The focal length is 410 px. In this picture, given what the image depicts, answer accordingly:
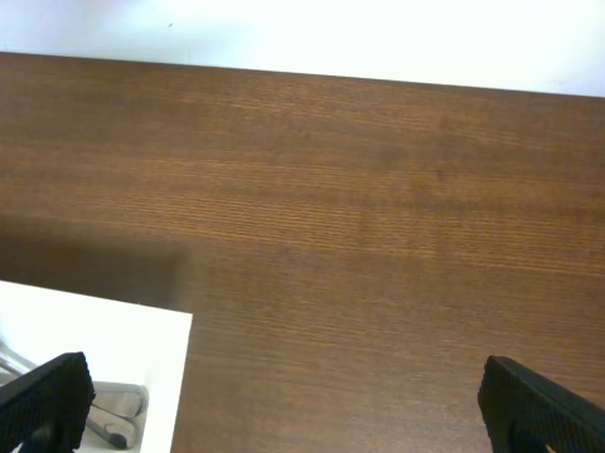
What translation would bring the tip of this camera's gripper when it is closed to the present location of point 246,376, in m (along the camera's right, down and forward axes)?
(-0.037, 0.078, 0.210)

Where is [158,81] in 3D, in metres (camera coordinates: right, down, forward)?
(-0.127, -0.128, 0.351)

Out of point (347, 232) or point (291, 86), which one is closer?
point (347, 232)

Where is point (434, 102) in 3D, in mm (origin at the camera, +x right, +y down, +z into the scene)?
(109, -104, 346)

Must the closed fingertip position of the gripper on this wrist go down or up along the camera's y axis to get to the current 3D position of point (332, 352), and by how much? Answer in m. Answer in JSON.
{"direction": "down", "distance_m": 0.060}

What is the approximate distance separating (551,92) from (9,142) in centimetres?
46.3

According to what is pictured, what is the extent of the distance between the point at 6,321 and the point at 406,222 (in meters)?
0.32

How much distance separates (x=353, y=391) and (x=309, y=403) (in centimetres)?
3.3

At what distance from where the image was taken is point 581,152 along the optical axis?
33.7 centimetres

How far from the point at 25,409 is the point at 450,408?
29.6 cm

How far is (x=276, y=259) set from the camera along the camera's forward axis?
1.054 ft

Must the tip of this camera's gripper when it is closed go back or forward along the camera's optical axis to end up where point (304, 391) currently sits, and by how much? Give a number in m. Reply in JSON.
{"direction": "forward", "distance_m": 0.208}

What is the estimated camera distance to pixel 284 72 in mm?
352

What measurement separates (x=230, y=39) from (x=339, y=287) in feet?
0.69

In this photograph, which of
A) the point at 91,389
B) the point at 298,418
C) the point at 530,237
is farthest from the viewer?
the point at 530,237

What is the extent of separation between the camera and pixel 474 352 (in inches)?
12.12

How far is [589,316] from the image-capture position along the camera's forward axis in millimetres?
313

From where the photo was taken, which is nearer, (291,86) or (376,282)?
(376,282)

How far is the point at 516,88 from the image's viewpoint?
0.34 metres

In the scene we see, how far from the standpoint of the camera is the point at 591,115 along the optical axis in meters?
0.34

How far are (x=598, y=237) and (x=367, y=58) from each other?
0.23 meters

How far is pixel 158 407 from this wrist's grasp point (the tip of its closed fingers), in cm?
19.9

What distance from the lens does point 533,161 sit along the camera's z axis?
335 mm

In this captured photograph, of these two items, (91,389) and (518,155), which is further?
(518,155)

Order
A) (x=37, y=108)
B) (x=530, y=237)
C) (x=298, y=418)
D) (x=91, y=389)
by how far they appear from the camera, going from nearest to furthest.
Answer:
(x=91, y=389), (x=298, y=418), (x=530, y=237), (x=37, y=108)

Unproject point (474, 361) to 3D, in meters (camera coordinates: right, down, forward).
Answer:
(0.126, 0.100, 0.307)

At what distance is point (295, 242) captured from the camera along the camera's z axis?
324 millimetres
